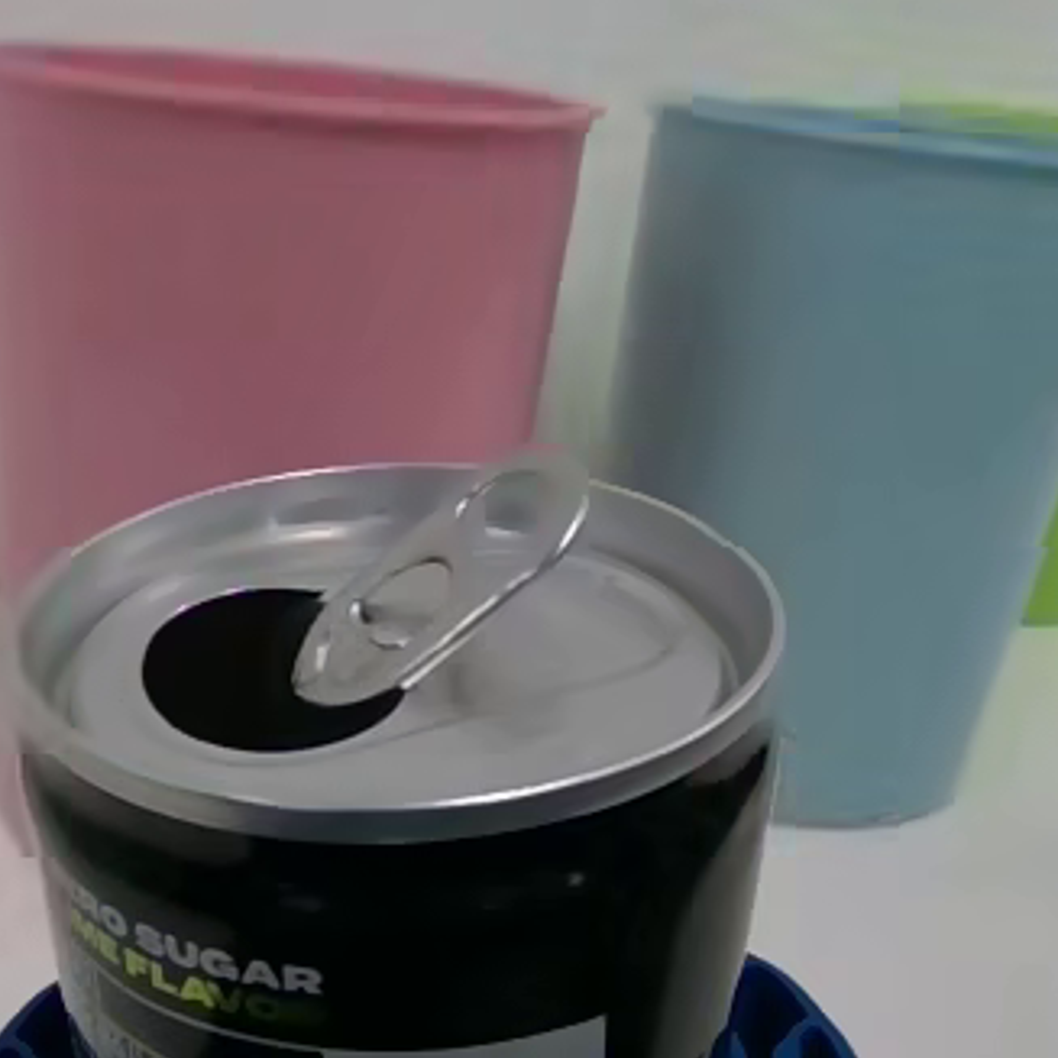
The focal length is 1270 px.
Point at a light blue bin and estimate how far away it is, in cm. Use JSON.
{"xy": [894, 376], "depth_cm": 37.1}
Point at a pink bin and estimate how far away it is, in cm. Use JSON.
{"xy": [150, 276], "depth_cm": 28.3}
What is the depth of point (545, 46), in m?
0.540
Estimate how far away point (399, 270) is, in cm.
28.7
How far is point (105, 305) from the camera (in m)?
0.289
